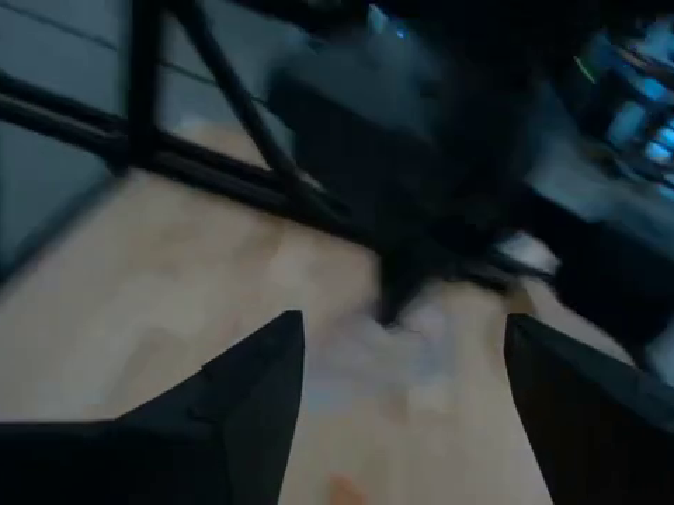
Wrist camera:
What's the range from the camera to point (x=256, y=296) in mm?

490 millimeters

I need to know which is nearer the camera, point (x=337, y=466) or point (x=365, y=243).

Point (x=337, y=466)

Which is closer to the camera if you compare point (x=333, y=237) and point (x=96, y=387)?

Point (x=96, y=387)

